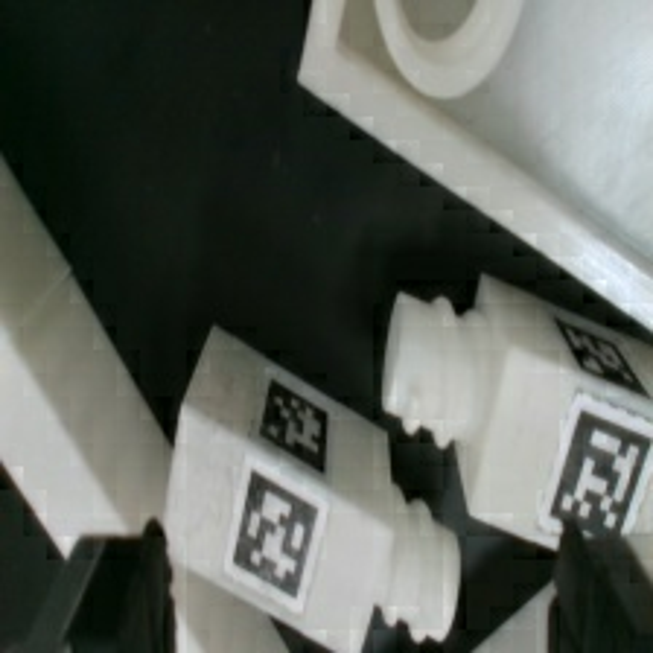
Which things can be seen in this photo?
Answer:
Two threaded white pieces, white panel, white bar, gripper fingers
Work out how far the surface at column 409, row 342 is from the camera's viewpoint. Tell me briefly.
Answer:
Approximately 126 mm.
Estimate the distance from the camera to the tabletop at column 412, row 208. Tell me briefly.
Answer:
Roughly 140 mm.
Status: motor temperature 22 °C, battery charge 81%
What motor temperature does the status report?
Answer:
22 °C
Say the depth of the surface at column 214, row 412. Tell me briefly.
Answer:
Its depth is about 130 mm.
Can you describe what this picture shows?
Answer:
Two white block-shaped pieces with threaded ends and black-and-white square markers lie on a dark surface near a white panel and a white bar, with dark gripper fingers at the bottom edge.
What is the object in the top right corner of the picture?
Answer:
A white panel with a raised ring
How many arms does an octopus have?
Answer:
An octopus has eight arms.
